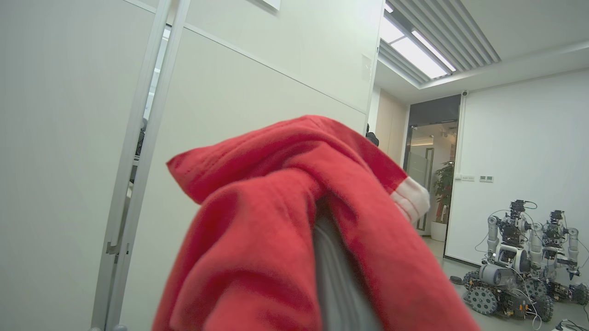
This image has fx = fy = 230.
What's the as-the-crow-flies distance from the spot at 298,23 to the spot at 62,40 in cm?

89.0

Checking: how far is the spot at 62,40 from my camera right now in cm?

59.8

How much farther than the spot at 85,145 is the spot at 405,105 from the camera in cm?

412.4

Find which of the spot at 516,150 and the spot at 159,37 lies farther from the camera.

spot at 516,150

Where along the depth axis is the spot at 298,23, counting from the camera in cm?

107.1

